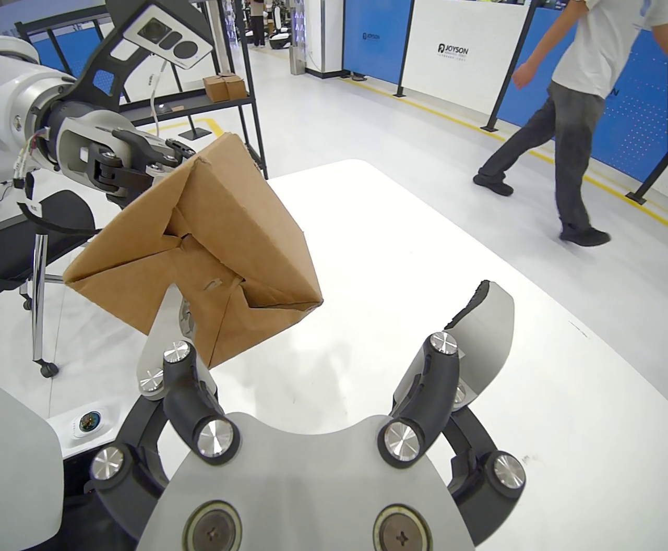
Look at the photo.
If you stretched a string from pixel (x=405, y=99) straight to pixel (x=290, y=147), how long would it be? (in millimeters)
Approx. 1928 mm.
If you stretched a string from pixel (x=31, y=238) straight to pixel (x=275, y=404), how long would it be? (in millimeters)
Approx. 1084 mm.
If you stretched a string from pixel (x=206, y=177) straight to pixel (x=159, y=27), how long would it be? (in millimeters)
Approx. 152 mm.
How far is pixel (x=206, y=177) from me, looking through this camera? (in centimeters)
Approx. 10 cm.
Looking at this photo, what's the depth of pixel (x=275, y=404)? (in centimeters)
Approx. 31 cm.
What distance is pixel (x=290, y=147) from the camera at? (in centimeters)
Approx. 223 cm.
